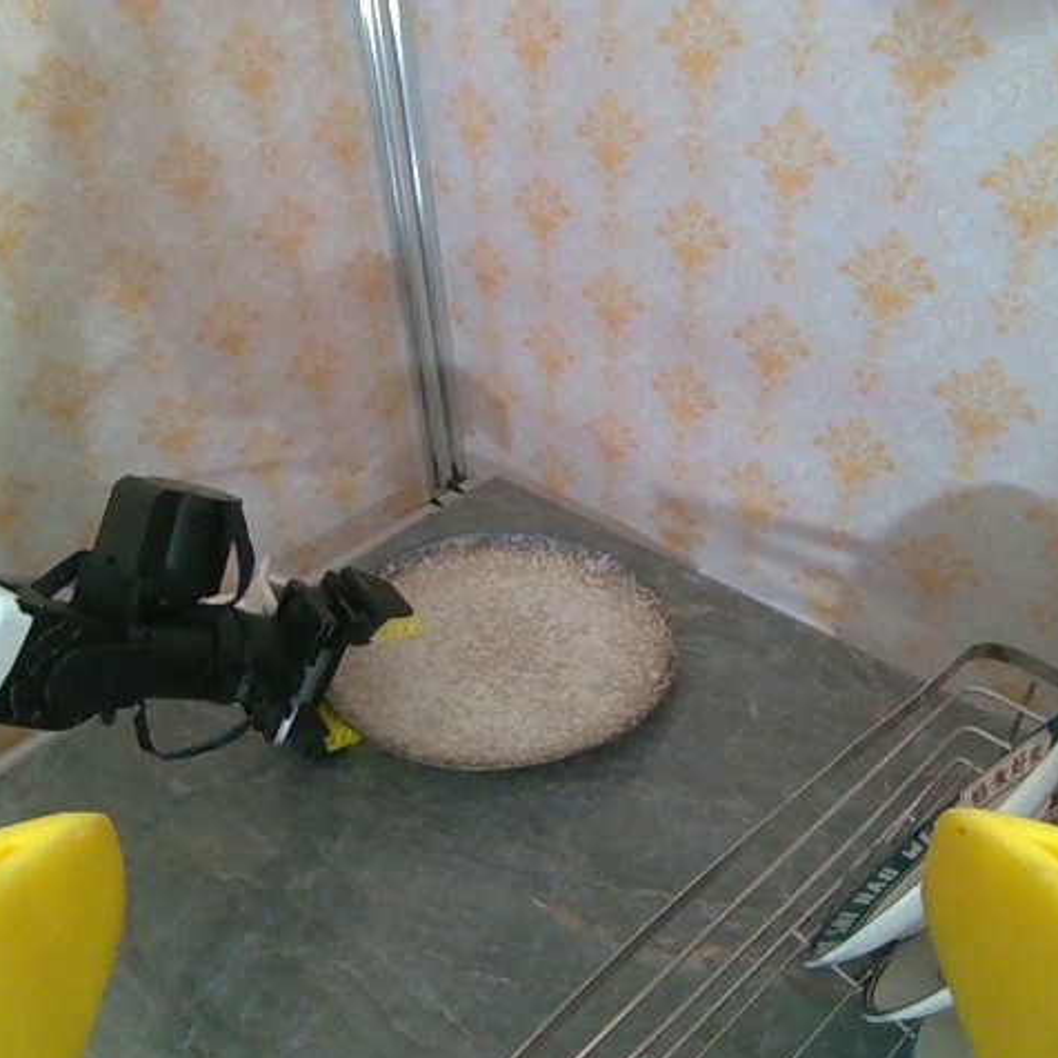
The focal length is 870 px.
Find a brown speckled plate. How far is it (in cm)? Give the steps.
Pixel: (543, 654)
Opposite edges: (391, 644), (672, 664)
Size in pixels = √((672 - 391)² + (664 - 644)²) = 282 px
Real size ≈ 21.4 cm
Distance = focal length × real size / size in pixels = 870 × 21.4 / 282 = 66.0 cm
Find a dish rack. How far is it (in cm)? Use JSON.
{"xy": [712, 987], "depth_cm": 46.5}
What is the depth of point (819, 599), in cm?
67.1
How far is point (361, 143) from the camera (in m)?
0.736
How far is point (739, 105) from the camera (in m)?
0.538
